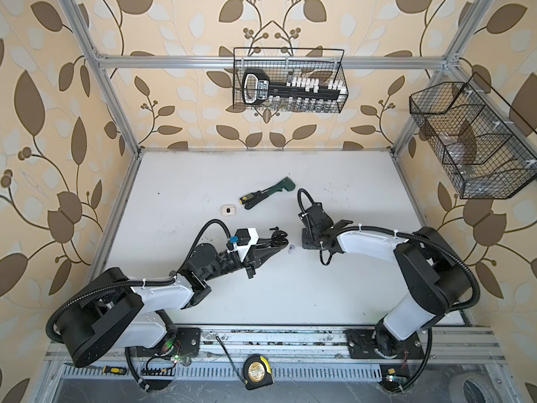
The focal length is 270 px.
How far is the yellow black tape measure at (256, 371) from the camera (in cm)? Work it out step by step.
Edge pixels: (242, 376), (270, 366)
True span ≈ 7.6 cm
Span in the image = sqrt((270 - 242)^2 + (376 - 366)^2) = 30 px
Distance from the camera = focal length * true span / span in the image = 270 * 7.6 / 30 = 68.4 cm
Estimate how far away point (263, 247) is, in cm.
73.3
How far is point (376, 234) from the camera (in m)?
0.576
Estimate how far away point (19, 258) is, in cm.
66.2
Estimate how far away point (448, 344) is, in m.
0.759
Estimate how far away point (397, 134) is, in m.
1.191
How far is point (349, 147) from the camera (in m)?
1.252
